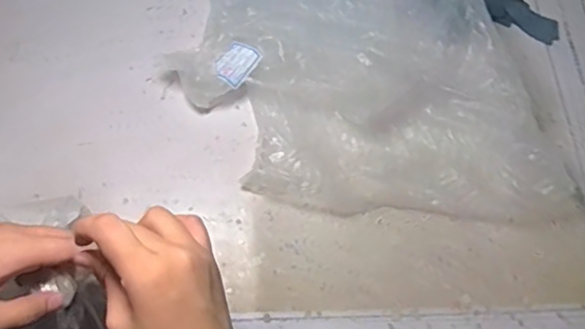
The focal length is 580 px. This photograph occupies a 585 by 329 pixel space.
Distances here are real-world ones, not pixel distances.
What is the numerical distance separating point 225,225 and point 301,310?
0.122 m

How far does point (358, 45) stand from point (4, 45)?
1.440 ft

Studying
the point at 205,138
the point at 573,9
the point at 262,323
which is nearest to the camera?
the point at 262,323

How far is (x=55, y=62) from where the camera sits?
69.7cm

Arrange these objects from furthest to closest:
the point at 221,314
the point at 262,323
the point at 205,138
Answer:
the point at 205,138 > the point at 262,323 > the point at 221,314

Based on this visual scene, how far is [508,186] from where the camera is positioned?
2.126ft

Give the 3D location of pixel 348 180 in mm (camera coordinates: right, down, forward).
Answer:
(63, 18, 672)

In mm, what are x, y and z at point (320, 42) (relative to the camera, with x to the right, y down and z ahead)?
(31, -136, 650)

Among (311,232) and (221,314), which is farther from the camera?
(311,232)

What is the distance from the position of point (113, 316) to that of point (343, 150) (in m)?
0.381

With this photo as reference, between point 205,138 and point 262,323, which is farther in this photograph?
point 205,138

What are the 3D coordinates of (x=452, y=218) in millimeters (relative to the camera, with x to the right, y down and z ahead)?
(181, 61, 688)

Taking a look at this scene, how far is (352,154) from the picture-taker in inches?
27.39

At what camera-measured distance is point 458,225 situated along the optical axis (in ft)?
2.250

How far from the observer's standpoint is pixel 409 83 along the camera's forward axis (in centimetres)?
68.2

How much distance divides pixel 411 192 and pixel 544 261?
164mm

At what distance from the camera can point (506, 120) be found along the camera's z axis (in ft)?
2.117

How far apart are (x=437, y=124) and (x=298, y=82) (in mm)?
175

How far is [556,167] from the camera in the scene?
63.4 cm

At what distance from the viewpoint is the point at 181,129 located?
0.683m

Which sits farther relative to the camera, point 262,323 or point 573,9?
point 573,9

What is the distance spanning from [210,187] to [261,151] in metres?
0.073

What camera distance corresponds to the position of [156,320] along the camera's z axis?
14.17 inches
